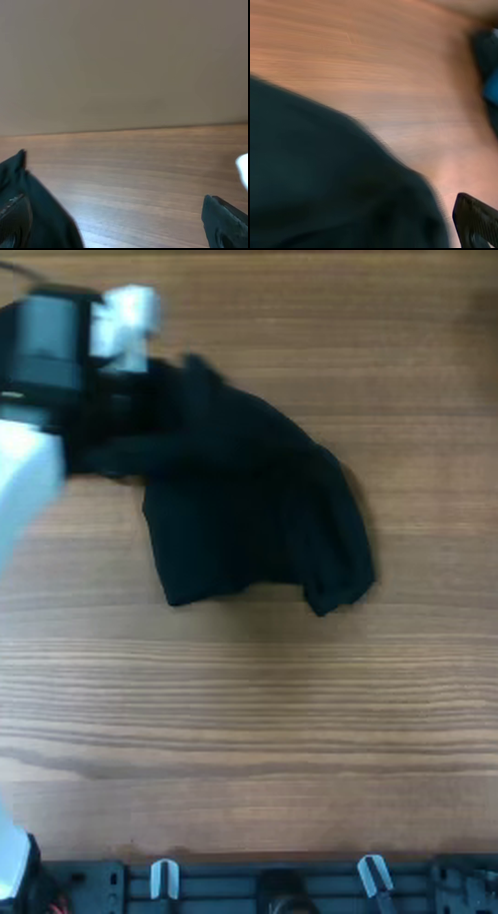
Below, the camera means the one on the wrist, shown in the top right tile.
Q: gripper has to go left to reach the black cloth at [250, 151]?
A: yes
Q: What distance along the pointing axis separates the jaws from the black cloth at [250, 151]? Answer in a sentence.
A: The along-axis distance from the fingertips to the black cloth at [250, 151] works out to 103 mm.
